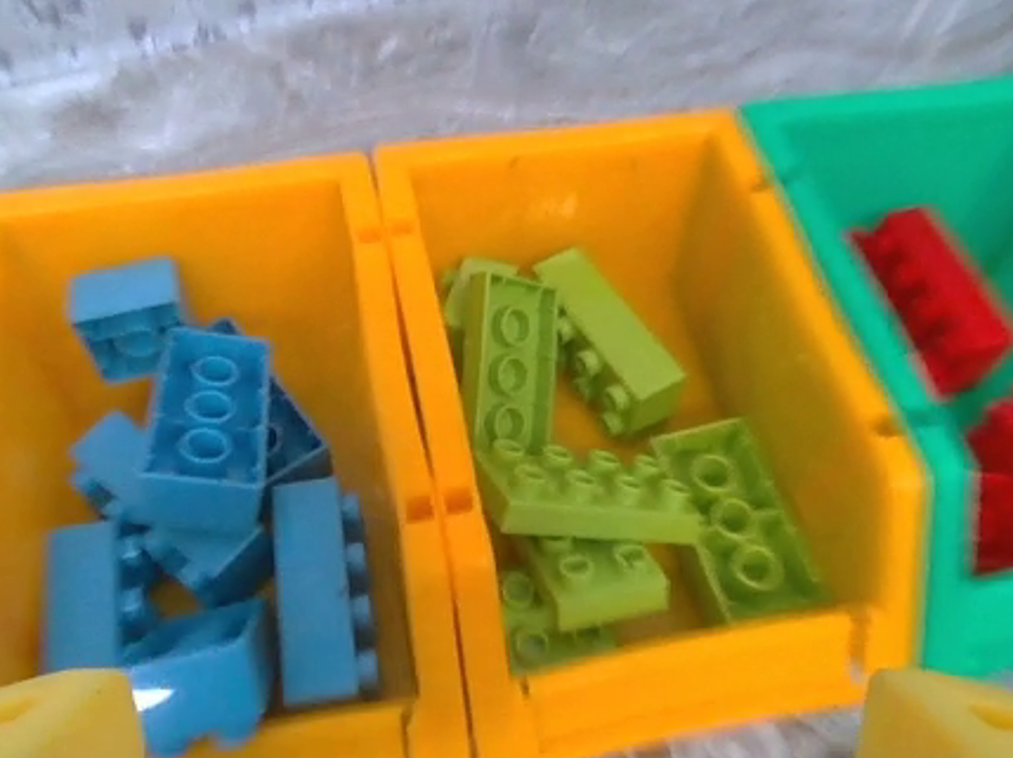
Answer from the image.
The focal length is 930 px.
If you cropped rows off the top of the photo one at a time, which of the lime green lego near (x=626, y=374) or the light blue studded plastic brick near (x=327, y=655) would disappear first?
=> the lime green lego
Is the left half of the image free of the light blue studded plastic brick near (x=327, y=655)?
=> no
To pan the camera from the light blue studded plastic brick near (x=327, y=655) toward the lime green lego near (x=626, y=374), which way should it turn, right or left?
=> right
